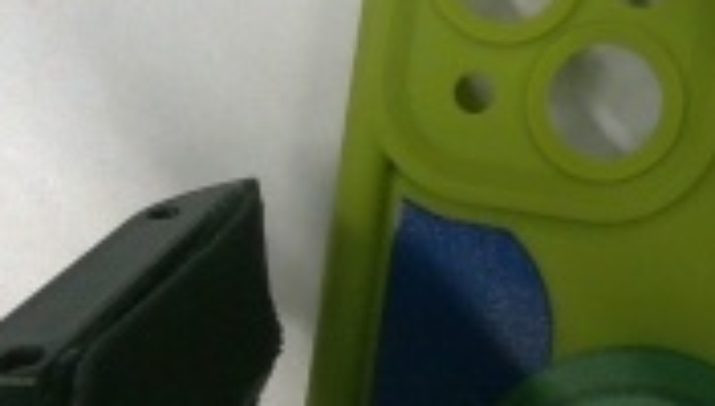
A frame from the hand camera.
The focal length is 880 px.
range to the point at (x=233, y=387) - 8.6 centimetres.
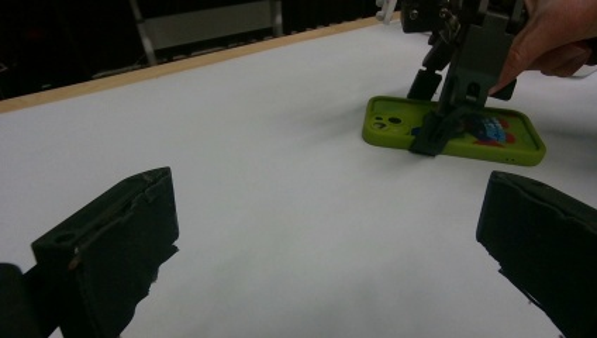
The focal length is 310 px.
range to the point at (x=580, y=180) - 24.2 centimetres.
